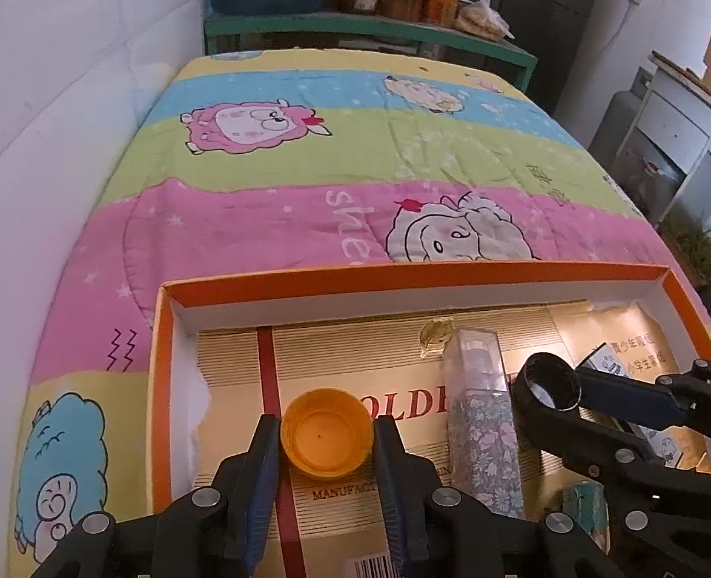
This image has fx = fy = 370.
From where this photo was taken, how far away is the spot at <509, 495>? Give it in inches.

It's 3.9 inches away.

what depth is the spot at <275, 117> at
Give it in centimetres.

Its depth is about 29.0 centimetres.

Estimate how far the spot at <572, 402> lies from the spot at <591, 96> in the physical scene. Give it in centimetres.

Roughly 228.9 centimetres.

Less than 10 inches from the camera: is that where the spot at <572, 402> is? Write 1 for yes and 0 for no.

1

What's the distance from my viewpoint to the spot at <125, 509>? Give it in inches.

Depth: 3.8 inches.

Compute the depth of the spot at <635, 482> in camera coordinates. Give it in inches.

About 3.0 inches from the camera.

